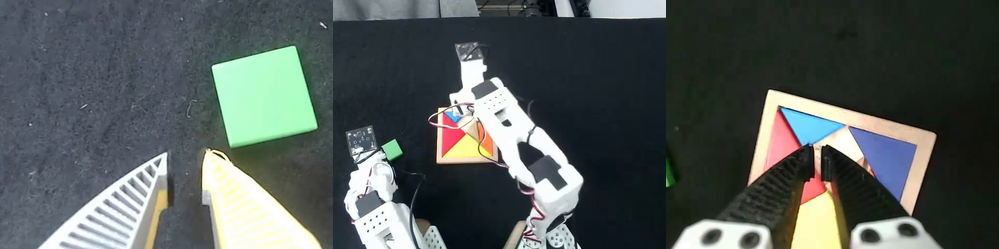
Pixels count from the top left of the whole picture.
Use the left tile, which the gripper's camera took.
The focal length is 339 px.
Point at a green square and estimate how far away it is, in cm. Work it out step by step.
Pixel: (265, 95)
Edges: (220, 107), (307, 87)
Size in the image = √((307 - 220)² + (107 - 87)²) = 89 px
True size ≈ 3.5 cm
Distance from the camera = focal length × true size / size in the image = 339 × 3.5 / 89 = 13.3 cm
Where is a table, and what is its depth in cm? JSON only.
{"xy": [69, 41], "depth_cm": 16.2}
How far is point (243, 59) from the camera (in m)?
0.140
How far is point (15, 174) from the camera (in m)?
0.155
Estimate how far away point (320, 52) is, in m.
0.144
